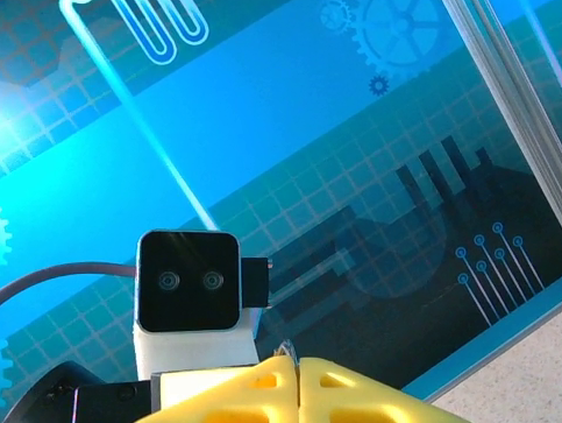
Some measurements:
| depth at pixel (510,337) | 69.3 centimeters |
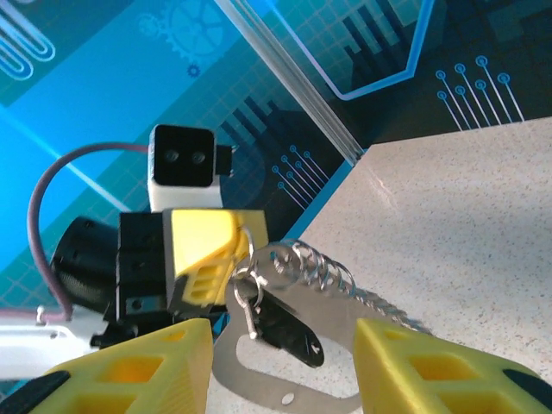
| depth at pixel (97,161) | 68.1 centimeters |
